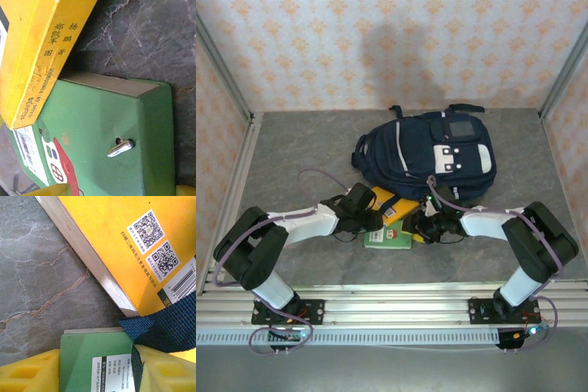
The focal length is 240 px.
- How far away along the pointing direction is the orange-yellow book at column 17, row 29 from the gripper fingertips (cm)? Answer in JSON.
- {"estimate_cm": 1.4}
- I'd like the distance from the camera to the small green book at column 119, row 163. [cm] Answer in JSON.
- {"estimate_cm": 8.1}
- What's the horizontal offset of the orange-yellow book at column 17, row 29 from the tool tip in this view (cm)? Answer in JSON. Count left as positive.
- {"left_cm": 3.6}
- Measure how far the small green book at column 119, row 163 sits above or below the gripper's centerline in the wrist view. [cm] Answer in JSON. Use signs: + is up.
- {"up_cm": 2.0}
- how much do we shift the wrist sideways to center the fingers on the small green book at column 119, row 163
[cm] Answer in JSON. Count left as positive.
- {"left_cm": 0.1}
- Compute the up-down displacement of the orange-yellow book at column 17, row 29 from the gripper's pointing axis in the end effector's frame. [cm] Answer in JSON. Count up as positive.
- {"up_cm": 6.1}
